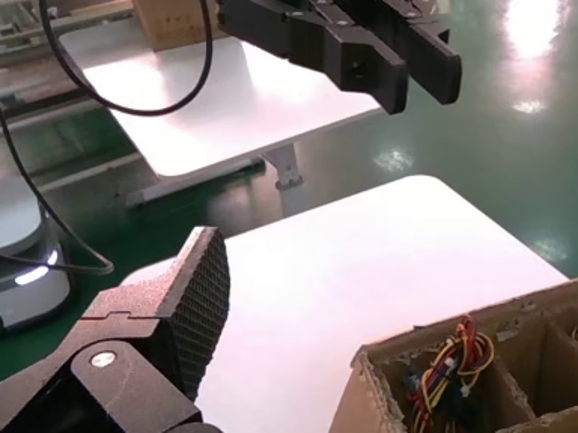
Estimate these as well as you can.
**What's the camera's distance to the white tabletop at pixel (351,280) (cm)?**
99.6

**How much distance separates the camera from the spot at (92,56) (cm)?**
199.5

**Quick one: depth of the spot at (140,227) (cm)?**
240.8

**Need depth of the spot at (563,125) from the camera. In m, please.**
2.698

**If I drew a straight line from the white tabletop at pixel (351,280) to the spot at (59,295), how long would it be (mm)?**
1256

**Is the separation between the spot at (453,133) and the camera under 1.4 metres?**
No

